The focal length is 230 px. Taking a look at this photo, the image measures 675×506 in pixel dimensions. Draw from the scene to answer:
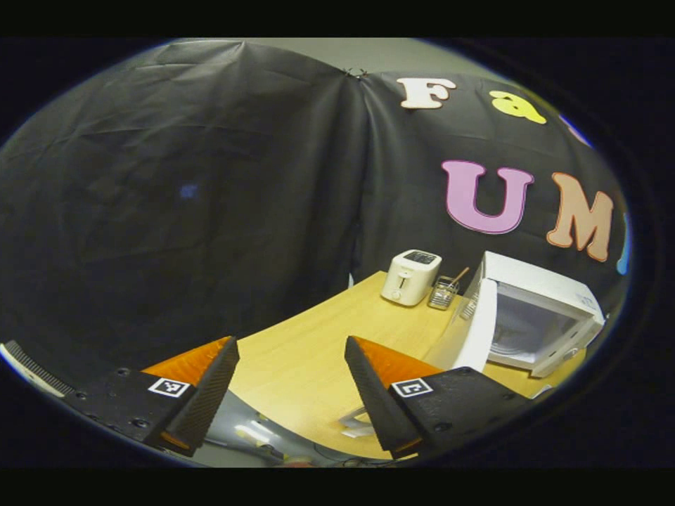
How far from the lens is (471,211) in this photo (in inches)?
25.73

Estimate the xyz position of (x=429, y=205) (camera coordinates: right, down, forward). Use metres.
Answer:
(0.345, -0.194, 0.760)

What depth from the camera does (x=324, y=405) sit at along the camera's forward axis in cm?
28.6

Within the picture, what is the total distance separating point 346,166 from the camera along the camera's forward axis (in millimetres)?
772

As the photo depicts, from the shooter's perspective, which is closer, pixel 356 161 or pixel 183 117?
pixel 183 117

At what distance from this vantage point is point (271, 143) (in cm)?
52.4

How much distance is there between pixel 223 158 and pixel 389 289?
611 mm

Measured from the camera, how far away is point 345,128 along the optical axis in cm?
72.2

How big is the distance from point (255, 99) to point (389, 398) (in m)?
0.686

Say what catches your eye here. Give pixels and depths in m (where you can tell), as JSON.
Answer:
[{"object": "wire utensil holder", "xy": [444, 292]}, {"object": "white toaster", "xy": [410, 276], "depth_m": 0.611}, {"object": "microwave", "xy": [537, 313]}]

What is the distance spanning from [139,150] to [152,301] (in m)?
0.409

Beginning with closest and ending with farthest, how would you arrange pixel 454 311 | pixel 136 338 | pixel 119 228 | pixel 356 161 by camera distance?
pixel 119 228, pixel 136 338, pixel 454 311, pixel 356 161

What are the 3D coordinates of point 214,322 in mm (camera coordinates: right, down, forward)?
(-353, 236, 553)

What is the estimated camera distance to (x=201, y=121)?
1.186 feet

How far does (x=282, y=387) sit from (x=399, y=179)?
2.707ft

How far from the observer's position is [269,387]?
0.999 ft

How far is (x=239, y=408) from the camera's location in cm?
24.8

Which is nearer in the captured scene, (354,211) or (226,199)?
(226,199)
